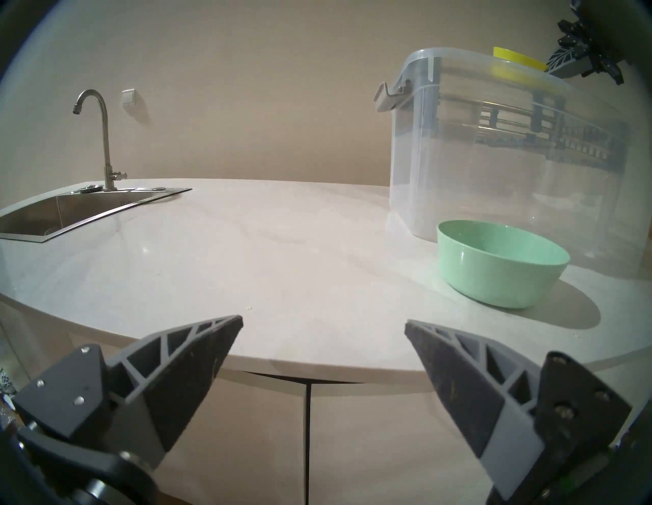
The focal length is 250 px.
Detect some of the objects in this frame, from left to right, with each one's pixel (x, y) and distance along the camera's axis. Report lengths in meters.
metal faucet: [110, 176], 0.632 m
white wall socket: [128, 95], 1.013 m
clear plastic storage box: [476, 136], 0.274 m
mint green bowl: [494, 264], 0.168 m

